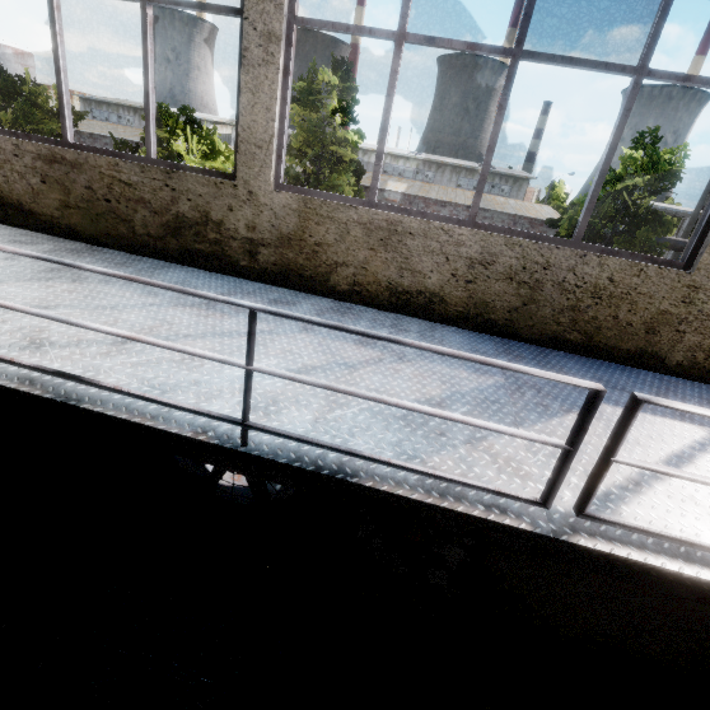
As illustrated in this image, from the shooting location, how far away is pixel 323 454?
189cm

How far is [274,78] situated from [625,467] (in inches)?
153

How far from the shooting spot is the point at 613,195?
682 inches

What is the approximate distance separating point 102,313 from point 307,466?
2.06 meters

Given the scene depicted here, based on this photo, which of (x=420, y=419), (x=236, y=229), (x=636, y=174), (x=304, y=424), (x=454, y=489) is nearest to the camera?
(x=454, y=489)

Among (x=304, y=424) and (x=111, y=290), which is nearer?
(x=304, y=424)

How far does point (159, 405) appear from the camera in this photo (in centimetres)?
202

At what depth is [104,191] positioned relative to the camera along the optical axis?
4.16 meters

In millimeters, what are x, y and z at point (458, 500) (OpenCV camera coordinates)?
(448, 631, 1758)

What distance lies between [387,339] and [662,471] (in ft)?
3.66

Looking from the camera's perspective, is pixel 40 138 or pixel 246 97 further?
pixel 40 138

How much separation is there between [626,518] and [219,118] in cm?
5598

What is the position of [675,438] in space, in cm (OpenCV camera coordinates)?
(207, 54, 262)

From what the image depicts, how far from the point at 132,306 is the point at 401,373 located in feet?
6.84

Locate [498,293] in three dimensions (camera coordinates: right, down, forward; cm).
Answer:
(133, -57, 376)

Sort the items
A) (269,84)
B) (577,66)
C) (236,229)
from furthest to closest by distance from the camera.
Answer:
(236,229) → (269,84) → (577,66)

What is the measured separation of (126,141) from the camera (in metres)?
20.0

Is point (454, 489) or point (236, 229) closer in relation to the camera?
point (454, 489)

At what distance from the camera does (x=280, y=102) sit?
3595 mm

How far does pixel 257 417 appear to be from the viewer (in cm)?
206

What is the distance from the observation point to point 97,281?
11.3 feet

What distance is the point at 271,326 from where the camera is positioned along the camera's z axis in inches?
126

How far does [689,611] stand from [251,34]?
7423 millimetres
